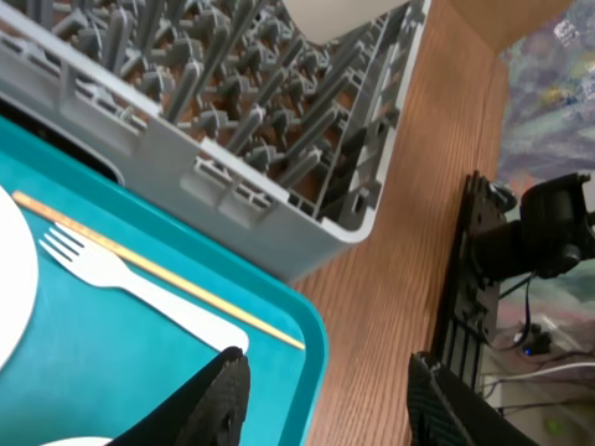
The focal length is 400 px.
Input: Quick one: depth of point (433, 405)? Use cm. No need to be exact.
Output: 7 centimeters
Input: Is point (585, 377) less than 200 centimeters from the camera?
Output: Yes
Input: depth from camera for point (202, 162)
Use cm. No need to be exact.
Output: 28 centimeters
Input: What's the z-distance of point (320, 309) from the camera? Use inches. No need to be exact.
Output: 15 inches
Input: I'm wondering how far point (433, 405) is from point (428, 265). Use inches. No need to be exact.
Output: 17 inches
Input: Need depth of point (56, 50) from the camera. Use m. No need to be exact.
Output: 0.23 meters
